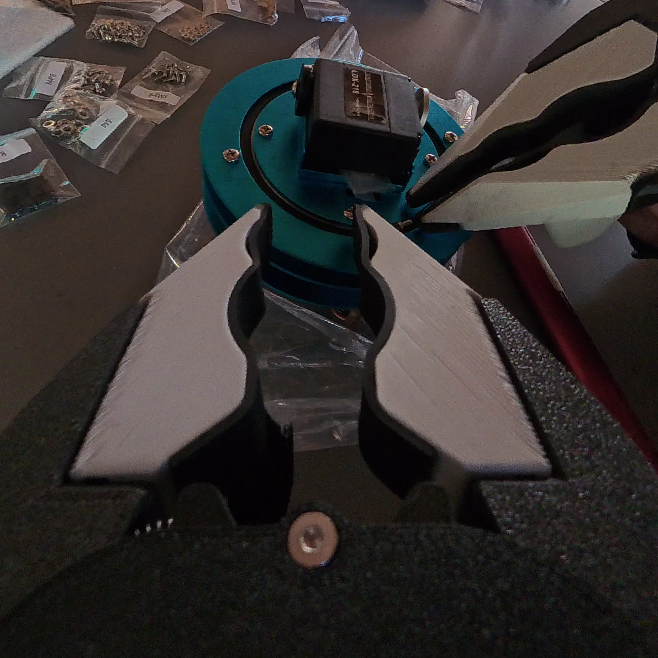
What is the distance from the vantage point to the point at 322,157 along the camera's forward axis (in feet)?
0.51

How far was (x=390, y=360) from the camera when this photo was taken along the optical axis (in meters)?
0.08

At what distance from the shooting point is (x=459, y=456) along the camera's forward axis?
0.07 m

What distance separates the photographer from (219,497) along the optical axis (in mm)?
63

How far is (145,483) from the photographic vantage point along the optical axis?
6.6cm

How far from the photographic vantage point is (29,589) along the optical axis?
0.183 ft

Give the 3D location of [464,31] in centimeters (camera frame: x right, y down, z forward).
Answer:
(12.5, -27.5, 37.2)

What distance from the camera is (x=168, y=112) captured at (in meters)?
0.26

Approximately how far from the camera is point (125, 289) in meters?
0.21

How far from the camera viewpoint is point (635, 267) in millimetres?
292

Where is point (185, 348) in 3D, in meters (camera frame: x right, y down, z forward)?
(-0.027, 0.003, 0.083)

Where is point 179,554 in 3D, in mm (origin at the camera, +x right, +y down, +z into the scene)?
(-17, 25, 55)
